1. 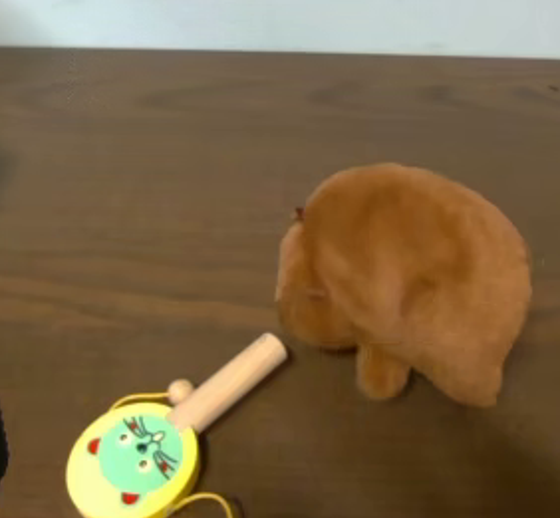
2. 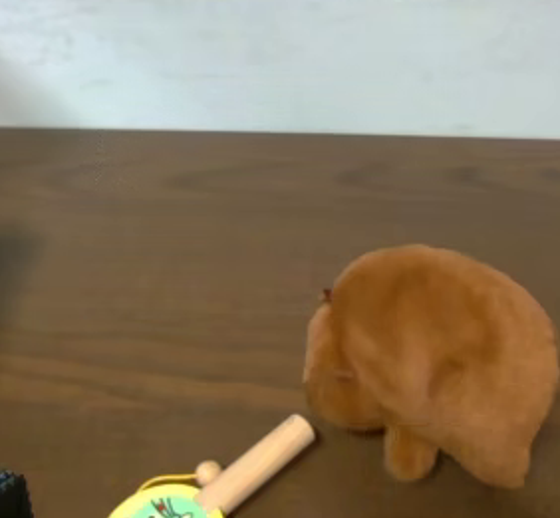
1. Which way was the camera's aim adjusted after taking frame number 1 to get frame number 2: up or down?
up
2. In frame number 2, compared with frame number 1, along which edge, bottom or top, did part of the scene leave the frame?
bottom
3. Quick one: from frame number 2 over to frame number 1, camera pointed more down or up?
down
